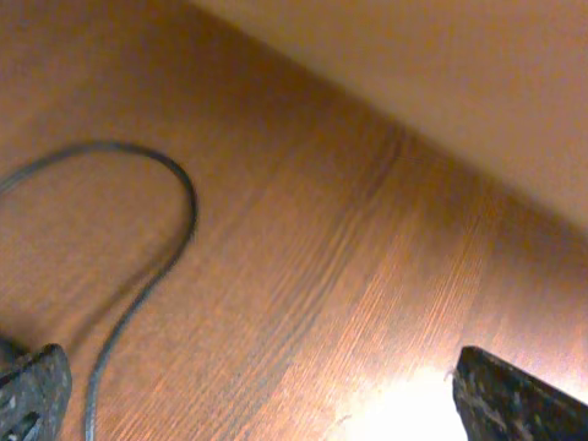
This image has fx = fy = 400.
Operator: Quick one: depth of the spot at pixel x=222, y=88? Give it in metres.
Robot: 0.383m
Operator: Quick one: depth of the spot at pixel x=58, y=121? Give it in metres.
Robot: 0.324m
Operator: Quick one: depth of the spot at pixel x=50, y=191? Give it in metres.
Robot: 0.295m
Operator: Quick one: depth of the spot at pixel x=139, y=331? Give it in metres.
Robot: 0.266m
